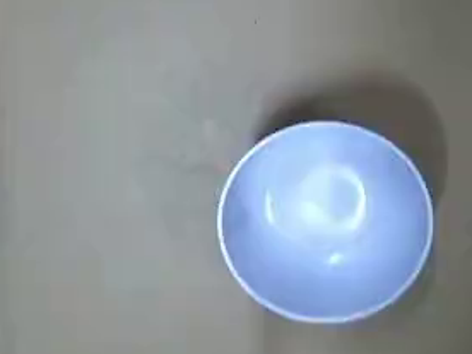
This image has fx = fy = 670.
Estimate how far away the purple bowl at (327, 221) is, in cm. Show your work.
True span ≈ 13.8 cm
Edge pixels: (216, 223), (433, 223)
Span in the image = 433 − 216 = 217 px
Depth = focal length × true span ÷ span in the image = 670 × 13.8 ÷ 217 = 42.6 cm
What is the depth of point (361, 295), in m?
0.446
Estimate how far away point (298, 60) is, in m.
0.444
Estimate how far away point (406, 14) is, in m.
0.433
